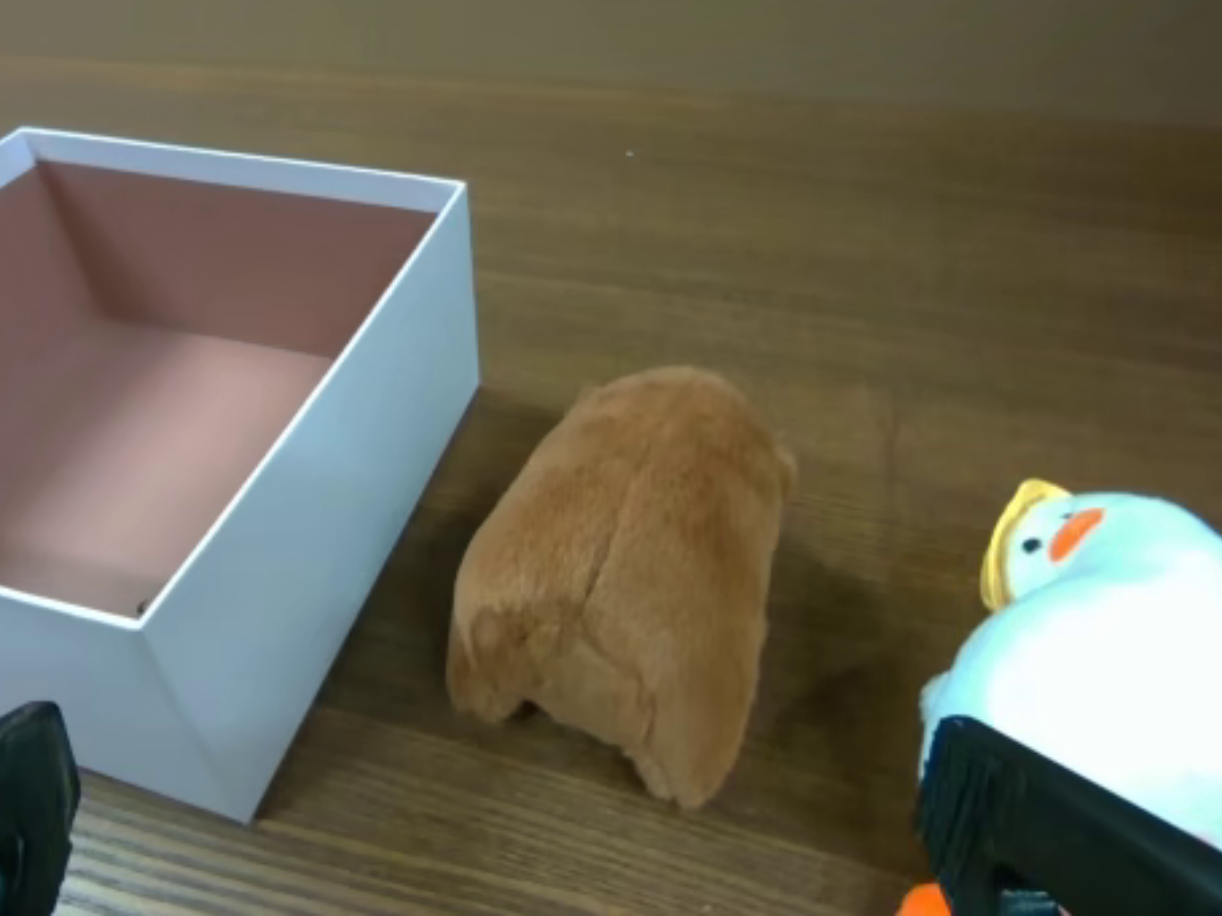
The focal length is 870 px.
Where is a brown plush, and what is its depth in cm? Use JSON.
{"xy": [613, 581], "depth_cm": 19.5}
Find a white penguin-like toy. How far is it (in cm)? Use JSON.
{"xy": [1175, 683], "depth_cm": 17.0}
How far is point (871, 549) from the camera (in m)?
0.29
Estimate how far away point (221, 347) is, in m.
0.38
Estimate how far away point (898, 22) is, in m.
0.52
